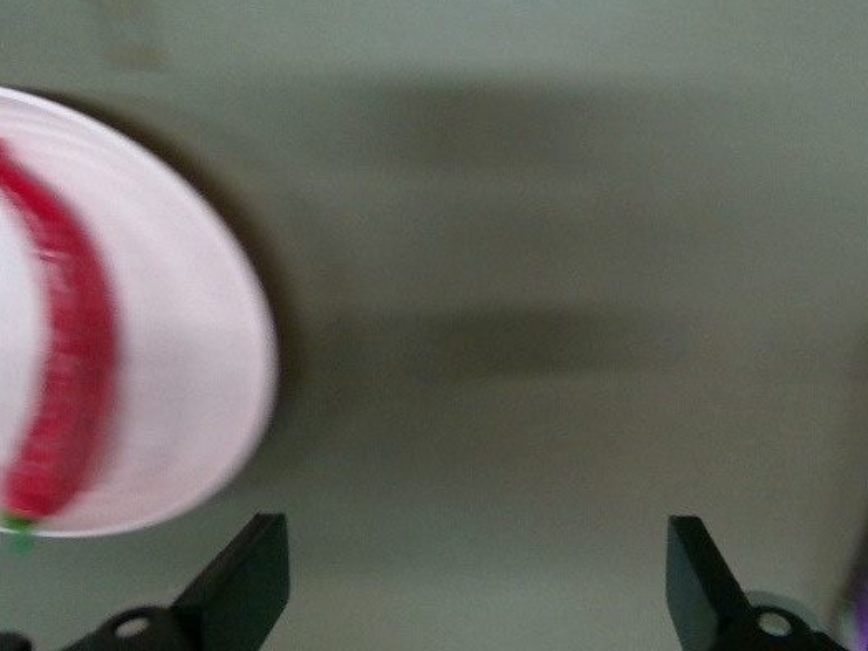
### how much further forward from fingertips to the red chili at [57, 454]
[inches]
Roughly 4.1 in.

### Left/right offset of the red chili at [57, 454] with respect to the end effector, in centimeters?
About 18.6 cm left, I think.

